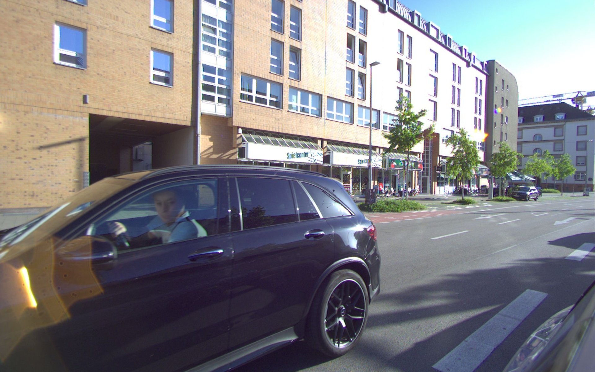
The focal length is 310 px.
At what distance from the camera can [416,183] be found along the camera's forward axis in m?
34.6

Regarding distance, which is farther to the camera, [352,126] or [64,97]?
[352,126]

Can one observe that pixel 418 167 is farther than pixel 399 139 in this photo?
Yes

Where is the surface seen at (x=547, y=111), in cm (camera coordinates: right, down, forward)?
(5896, -1586, 7149)

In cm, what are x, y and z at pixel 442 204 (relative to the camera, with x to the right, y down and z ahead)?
(1166, 163, 2414)

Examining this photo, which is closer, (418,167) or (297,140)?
(297,140)

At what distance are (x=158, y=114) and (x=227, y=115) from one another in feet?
14.1

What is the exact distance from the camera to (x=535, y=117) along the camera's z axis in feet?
235

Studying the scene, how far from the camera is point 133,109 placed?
15.3 meters

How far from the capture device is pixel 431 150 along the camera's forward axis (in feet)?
122

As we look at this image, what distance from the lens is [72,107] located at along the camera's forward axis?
13694 mm

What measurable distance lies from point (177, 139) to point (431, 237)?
16.0 m

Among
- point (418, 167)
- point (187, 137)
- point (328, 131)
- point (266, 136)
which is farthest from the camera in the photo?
point (418, 167)

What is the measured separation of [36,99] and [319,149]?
16231 mm

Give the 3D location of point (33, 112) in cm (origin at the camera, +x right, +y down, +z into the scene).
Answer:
(-1086, -281, 1282)

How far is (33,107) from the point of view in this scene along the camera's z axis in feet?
42.1

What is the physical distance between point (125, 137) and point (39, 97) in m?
11.2

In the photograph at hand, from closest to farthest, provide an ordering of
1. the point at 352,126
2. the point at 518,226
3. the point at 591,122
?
the point at 518,226 < the point at 352,126 < the point at 591,122

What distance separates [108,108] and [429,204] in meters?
21.6

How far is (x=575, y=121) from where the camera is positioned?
2620 inches

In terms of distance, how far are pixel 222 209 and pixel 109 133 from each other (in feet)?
75.7

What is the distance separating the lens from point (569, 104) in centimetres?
7018

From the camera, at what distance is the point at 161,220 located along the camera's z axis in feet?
10.8
